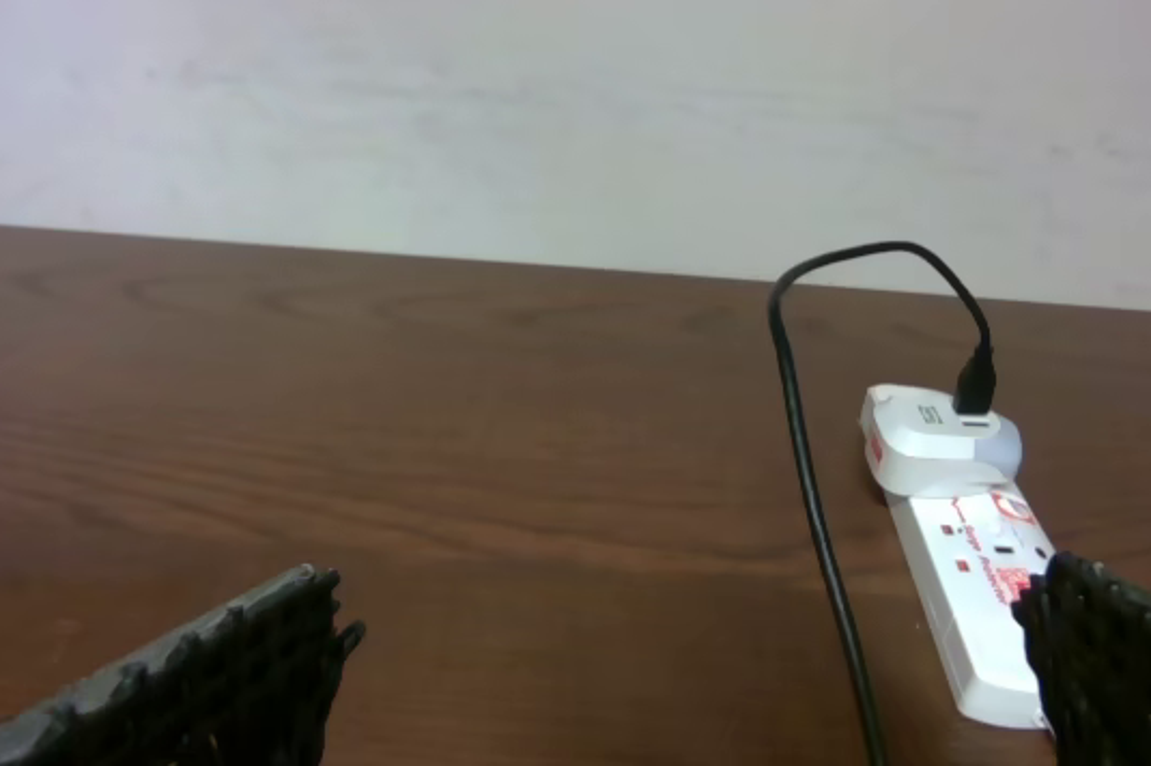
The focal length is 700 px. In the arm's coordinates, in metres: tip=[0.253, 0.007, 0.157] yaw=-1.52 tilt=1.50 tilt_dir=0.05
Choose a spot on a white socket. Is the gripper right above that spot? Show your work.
White socket: at (979, 584)
Where the gripper would land: below the image
Error right in the image ≈ 0.131 m
Error up in the image ≈ 0.142 m
Image right, in the arm's axes = (cos(yaw), sin(yaw)) = (cos(-1.52), sin(-1.52)) = (0.051, -0.999)
Image up, in the arm's axes = (-sin(yaw), cos(yaw)) = (0.999, 0.051)
Move = error right × image right + error up × image up = 0.131 × (0.051, -0.999) + 0.142 × (0.999, 0.051) = (0.149, -0.124) m
New position = tip + move = (0.253, 0.007) + (0.149, -0.124) = (0.402, -0.117) m
Length of the move = √(0.149² + (-0.124)²) = 0.194 m
Lined up (within 0.02 m)? 0.194 ≥ 0.02, so no
